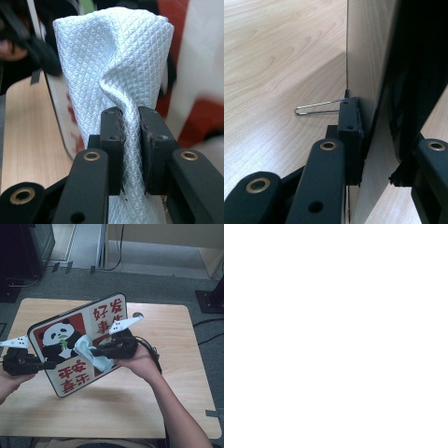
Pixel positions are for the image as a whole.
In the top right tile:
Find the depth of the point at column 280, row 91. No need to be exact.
29 centimetres
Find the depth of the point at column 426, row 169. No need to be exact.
7 centimetres
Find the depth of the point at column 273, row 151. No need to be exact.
24 centimetres
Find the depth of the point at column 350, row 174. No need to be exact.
8 centimetres
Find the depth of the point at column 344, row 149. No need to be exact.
8 centimetres
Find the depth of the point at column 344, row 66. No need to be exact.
36 centimetres
